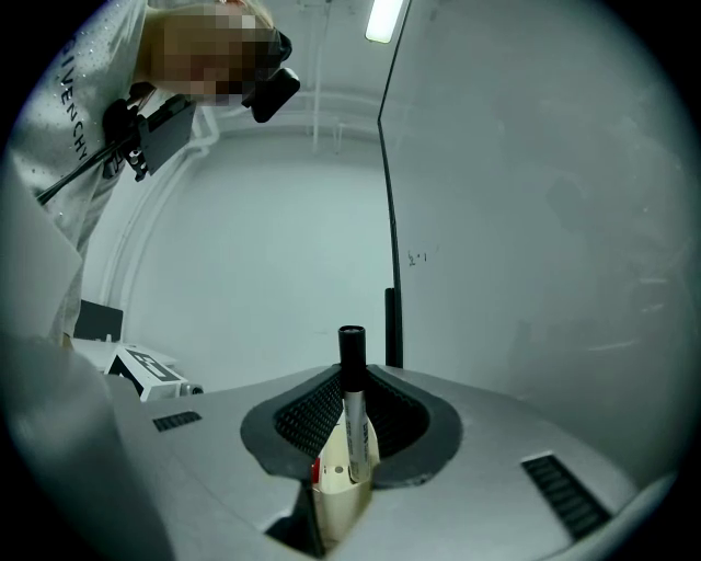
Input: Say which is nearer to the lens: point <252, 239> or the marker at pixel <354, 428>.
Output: Going with the marker at pixel <354, 428>.
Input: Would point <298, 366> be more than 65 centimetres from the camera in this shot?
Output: Yes.
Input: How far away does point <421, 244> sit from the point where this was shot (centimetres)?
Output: Depth: 20 centimetres.
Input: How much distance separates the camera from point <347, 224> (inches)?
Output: Maybe 57 inches.
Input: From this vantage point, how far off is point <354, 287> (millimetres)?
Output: Close to 1312 millimetres.
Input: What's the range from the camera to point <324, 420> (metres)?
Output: I'd say 0.08 metres.
